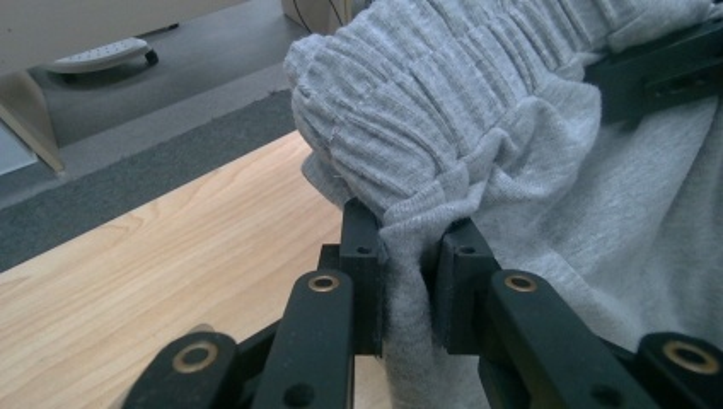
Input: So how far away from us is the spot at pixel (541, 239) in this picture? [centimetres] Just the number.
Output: 11.4
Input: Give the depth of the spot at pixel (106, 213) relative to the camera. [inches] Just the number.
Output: 42.7
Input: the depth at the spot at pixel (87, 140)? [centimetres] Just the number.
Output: 130.0
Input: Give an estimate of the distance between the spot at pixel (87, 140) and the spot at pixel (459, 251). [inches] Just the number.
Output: 62.7
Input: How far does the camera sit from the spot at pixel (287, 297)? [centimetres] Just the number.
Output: 25.0
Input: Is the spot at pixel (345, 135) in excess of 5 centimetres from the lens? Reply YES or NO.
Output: YES
